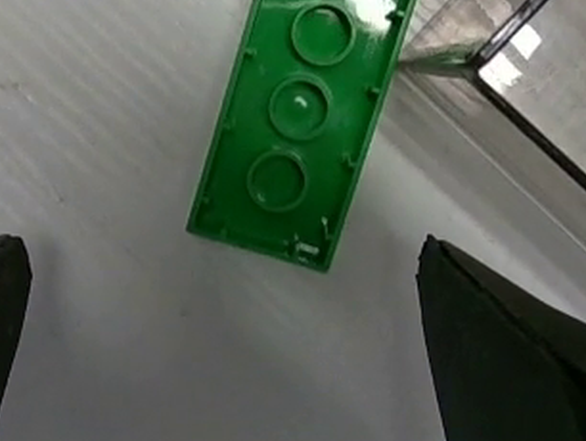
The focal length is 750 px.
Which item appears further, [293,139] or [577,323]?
[293,139]

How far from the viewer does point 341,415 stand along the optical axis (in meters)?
0.182

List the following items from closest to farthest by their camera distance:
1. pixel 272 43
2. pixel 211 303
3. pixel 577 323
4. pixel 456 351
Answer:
pixel 577 323, pixel 456 351, pixel 272 43, pixel 211 303

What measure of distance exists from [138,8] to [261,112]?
0.118 feet

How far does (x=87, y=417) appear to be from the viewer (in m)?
0.180

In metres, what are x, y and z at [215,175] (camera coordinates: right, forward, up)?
(-0.017, 0.159, 0.010)

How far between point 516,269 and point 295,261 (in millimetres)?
52

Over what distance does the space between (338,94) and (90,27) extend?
5.6 cm

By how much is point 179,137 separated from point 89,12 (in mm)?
34

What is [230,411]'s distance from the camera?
0.594 feet

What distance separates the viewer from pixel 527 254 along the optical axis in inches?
6.87

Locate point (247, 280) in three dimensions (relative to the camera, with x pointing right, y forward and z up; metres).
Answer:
(-0.011, 0.174, -0.014)

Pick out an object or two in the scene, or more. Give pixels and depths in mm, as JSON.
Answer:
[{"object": "green brick", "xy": [305, 104], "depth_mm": 157}]

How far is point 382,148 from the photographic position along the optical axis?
0.168 m

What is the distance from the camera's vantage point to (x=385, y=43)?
15.5 centimetres

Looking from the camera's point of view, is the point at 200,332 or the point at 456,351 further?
the point at 200,332

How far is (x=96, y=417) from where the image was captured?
18.0cm

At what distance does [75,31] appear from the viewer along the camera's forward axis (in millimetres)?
161
